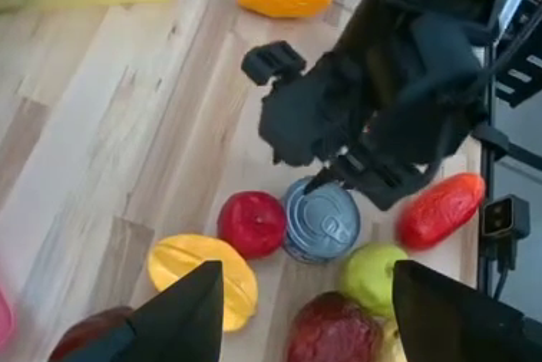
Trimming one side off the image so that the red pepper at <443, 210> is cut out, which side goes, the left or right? right
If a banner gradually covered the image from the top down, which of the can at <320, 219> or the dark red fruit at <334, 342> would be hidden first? the can
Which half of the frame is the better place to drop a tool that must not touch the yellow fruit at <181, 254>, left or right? right
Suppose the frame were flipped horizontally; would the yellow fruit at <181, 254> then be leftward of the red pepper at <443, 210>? no
